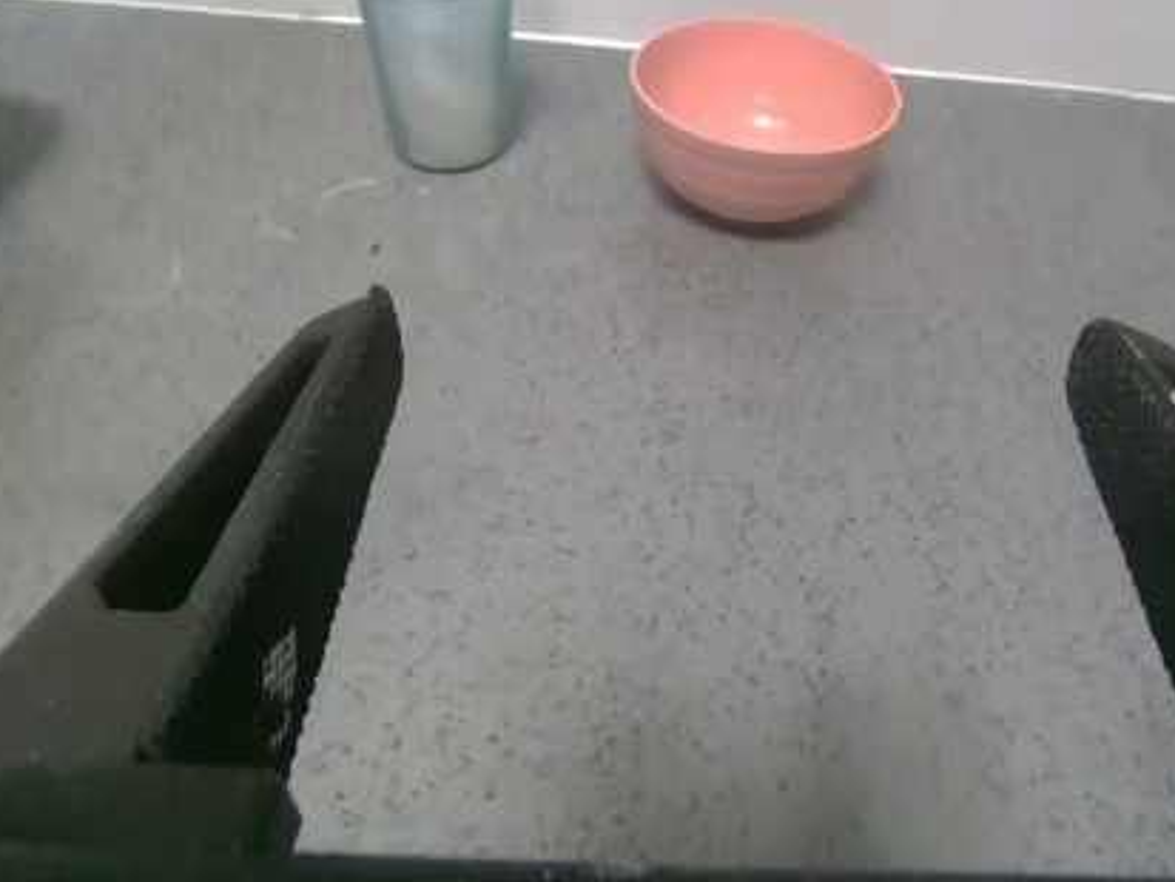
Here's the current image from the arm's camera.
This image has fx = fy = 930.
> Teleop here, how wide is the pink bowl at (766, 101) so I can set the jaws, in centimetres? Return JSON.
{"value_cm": 13.8}
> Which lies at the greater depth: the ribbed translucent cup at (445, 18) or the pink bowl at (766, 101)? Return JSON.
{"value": "pink bowl"}
